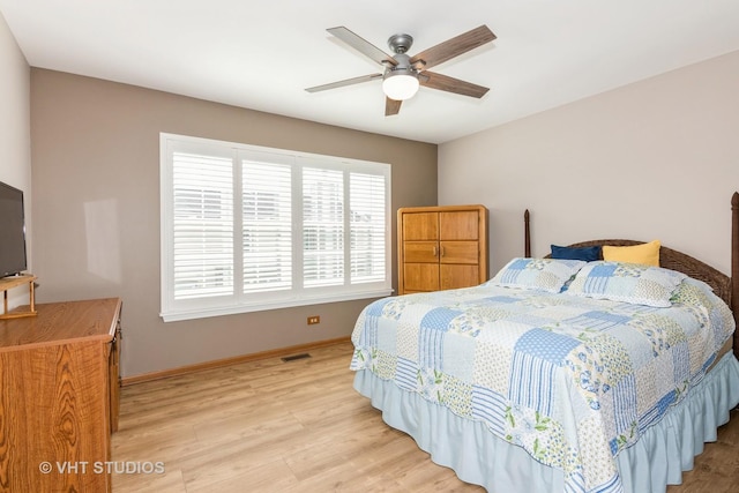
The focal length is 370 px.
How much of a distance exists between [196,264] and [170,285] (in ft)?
0.95

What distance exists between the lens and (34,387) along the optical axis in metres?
1.55

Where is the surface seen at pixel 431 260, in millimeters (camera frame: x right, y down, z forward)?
(736, 165, 4426)

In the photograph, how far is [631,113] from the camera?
3.30 metres

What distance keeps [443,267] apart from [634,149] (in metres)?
2.12

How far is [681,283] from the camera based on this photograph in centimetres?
266

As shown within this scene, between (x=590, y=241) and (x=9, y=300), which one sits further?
(x=590, y=241)

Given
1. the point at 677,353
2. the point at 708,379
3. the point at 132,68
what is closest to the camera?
the point at 677,353

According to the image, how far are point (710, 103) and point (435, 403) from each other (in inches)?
122

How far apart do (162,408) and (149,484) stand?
967 mm

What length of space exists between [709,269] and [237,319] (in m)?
4.10

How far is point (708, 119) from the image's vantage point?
2.88m

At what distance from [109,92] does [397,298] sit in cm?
298

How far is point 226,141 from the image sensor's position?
145 inches

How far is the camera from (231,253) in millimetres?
3721

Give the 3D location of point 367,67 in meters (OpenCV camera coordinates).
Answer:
(-0.01, -1.42, 2.95)

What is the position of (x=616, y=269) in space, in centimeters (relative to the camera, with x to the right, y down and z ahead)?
(181, 17, 273)

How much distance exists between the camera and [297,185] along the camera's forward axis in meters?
4.14

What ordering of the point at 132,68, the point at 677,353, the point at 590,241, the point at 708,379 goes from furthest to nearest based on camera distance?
1. the point at 590,241
2. the point at 132,68
3. the point at 708,379
4. the point at 677,353

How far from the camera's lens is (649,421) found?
5.90 ft

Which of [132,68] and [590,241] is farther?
[590,241]

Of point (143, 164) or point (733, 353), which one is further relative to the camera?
point (143, 164)

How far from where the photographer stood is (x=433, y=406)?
2154mm
